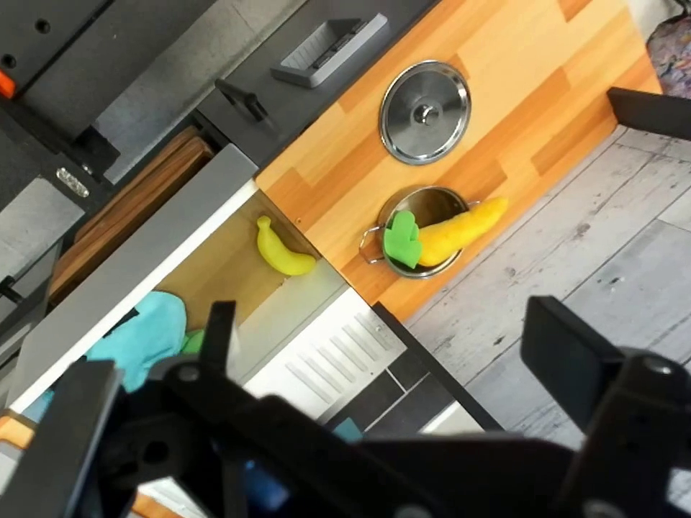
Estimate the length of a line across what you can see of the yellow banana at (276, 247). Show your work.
Physical size ~ 8.1 cm
Edge pixels: (257, 231), (306, 273)
Apparent size = sqrt((306 - 257)**2 + (273 - 231)**2) = 65 px
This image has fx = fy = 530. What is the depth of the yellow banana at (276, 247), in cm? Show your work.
Depth = focal length * physical size / apparent size = 530 * 8.1 / 65 = 66.0 cm
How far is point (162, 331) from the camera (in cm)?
62.1
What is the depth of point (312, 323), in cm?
59.3
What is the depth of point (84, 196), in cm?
29.3
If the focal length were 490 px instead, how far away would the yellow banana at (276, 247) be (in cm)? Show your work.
Depth = focal length * physical size / apparent size = 490 * 8.1 / 65 = 61.1 cm
